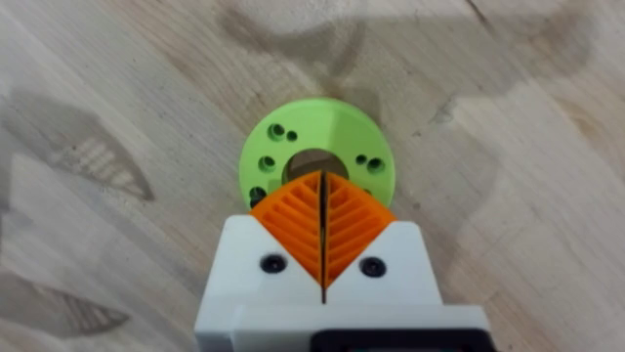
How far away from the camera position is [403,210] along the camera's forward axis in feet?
0.74

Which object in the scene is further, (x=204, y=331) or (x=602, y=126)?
(x=602, y=126)

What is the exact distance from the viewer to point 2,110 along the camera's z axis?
222 mm

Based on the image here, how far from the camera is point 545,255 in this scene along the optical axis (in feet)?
0.75

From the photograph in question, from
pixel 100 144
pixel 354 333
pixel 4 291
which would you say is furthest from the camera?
pixel 4 291

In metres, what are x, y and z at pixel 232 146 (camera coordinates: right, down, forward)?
(-0.051, -0.015, 0.219)

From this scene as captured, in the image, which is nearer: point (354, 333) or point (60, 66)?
point (354, 333)

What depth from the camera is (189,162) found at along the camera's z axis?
224 millimetres

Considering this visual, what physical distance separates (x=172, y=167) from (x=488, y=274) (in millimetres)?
216

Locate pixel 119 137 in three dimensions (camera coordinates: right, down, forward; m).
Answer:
(-0.122, -0.021, 0.222)

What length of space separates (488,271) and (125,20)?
269mm

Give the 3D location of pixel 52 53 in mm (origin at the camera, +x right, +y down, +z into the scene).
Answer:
(-155, -69, 209)

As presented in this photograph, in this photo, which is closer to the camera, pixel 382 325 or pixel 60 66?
pixel 382 325

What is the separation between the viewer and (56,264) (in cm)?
25.4

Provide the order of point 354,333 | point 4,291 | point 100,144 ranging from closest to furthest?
point 354,333
point 100,144
point 4,291

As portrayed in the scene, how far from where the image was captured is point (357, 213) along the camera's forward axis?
0.550 feet

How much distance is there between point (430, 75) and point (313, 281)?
13.2 cm

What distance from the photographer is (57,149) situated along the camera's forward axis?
0.745ft

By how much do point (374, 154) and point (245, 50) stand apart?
0.305 ft

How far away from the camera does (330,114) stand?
18.7cm

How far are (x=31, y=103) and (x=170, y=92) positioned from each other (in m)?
0.09

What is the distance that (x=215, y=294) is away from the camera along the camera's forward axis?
12.7 cm

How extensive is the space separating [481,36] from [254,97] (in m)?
0.13
